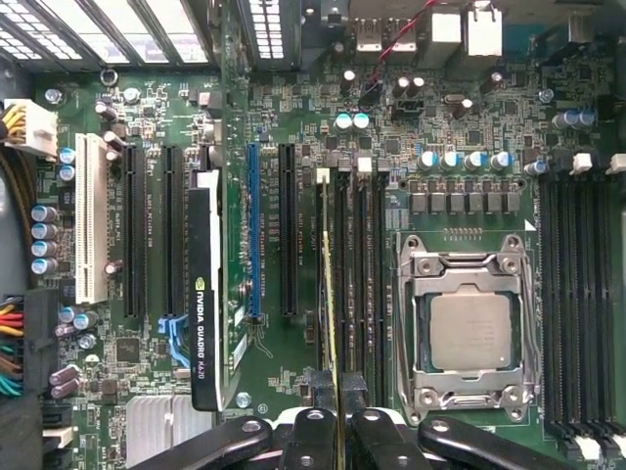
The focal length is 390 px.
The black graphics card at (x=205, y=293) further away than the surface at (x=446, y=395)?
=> No.
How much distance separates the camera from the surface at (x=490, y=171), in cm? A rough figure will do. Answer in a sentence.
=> The distance from the camera to the surface at (x=490, y=171) is 21 centimetres.
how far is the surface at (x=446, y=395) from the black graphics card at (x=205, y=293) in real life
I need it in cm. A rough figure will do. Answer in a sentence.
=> Going straight from the black graphics card at (x=205, y=293) to the surface at (x=446, y=395) covers 14 centimetres.
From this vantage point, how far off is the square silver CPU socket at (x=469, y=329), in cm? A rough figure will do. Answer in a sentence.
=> The square silver CPU socket at (x=469, y=329) is at a depth of 21 centimetres.
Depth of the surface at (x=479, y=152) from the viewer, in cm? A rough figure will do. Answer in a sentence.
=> From where the picture was taken, the surface at (x=479, y=152) is about 21 centimetres away.
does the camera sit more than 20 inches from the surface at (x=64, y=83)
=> No.
